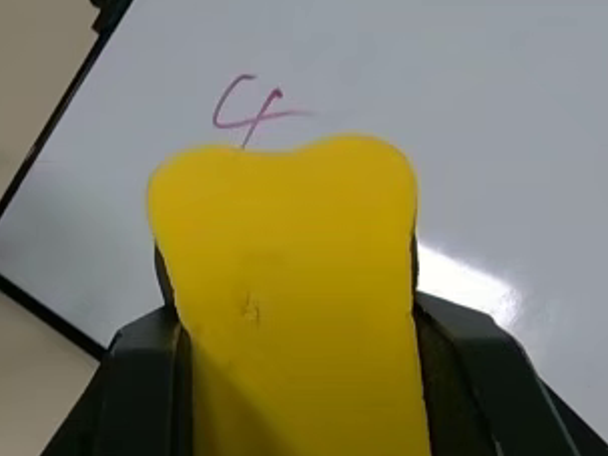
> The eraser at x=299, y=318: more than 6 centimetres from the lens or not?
yes
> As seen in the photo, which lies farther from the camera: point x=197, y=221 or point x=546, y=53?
point x=546, y=53
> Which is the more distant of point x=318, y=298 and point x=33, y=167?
point x=33, y=167
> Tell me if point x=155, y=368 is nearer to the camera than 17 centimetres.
yes
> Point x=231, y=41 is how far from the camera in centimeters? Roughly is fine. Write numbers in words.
twenty-six centimetres
